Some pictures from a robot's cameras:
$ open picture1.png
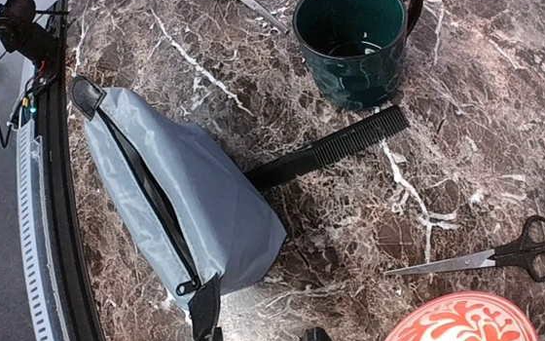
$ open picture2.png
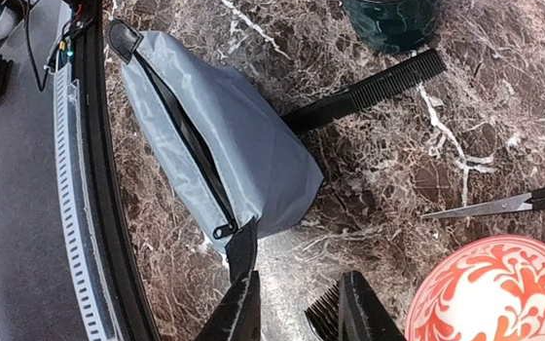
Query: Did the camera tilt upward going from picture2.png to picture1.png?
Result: yes
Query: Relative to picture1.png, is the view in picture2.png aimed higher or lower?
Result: lower
